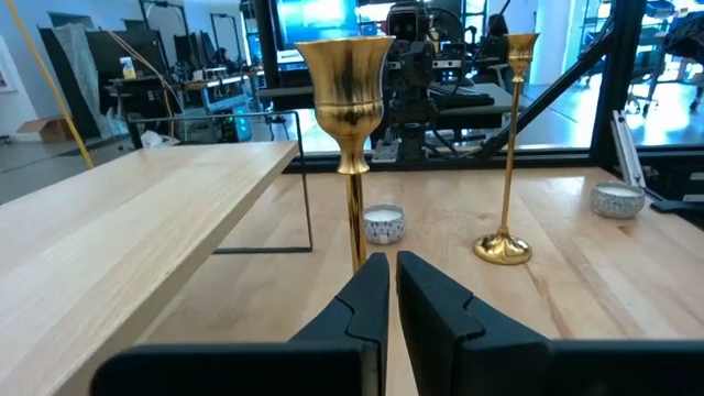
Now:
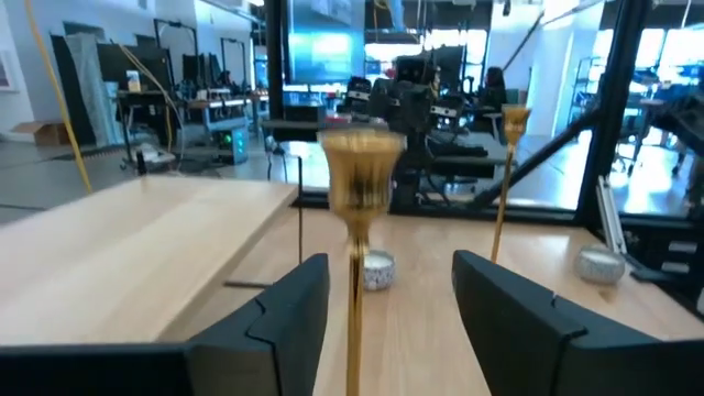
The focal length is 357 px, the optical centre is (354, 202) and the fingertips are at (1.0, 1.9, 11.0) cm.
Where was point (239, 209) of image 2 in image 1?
[238, 168]
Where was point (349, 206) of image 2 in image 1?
[337, 117]
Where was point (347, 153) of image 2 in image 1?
[327, 43]
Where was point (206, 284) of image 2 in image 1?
[203, 240]
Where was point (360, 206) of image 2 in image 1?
[350, 115]
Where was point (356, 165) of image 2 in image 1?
[341, 57]
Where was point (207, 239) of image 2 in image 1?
[206, 197]
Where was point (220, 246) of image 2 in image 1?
[220, 202]
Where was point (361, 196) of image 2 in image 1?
[350, 98]
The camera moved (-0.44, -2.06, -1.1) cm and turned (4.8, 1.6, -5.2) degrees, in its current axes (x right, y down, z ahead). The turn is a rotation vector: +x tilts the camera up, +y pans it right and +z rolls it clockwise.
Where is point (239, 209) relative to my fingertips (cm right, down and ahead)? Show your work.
Same point in image 1: (238, 168)
Lens distortion: small
With the camera's turn undone = (238, 168) rotated by (-4.8, -1.6, 5.2) degrees = (230, 187)
Parallax in y = 187 - 209 = -22 px
Pixels from centre = 187 - 202 = -15 px
Depth = (focal length * move down - pixels from centre * move ahead) / parallax = (357 * (-2.06) - (-15) * (-1.1)) / (-22) = (-735.42 - 16.5) / (-22) = -751.92 / (-22) = 34.2 cm
Right of the camera = (x - centre x) * depth / focal length = (239 - 354) * 34.2 / 357 = -11.0 cm
Down from the camera = (y - centre y) * depth / focal length = (209 - 202) * 34.2 / 357 = 0.7 cm
Offset = (right, down, depth) - fingertips = (-11.0, 0.7, 34.2) - (1.0, 1.9, 11.0) = (-12.0, -1.2, 23.2) cm
Is that point where the fingertips would close? no
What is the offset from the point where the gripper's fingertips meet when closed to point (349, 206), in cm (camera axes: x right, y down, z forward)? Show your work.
Same point in image 1: (337, 117)
Lens distortion: small
With the camera's turn undone = (337, 117) rotated by (-4.8, -1.6, 5.2) degrees = (334, 146)
Parallax in y = 146 - 206 = -60 px
Pixels from centre = 146 - 202 = -56 px
Depth = (focal length * move down - pixels from centre * move ahead) / parallax = (357 * (-2.06) - (-56) * (-1.1)) / (-60) = (-735.42 - 61.6) / (-60) = -797.02 / (-60) = 13.3 cm
Right of the camera = (x - centre x) * depth / focal length = (349 - 354) * 13.3 / 357 = -0.2 cm
Down from the camera = (y - centre y) * depth / focal length = (206 - 202) * 13.3 / 357 = 0.1 cm
Offset = (right, down, depth) - fingertips = (-0.2, 0.1, 13.3) - (1.0, 1.9, 11.0) = (-1.2, -1.8, 2.3) cm
Is that point where the fingertips would close? no
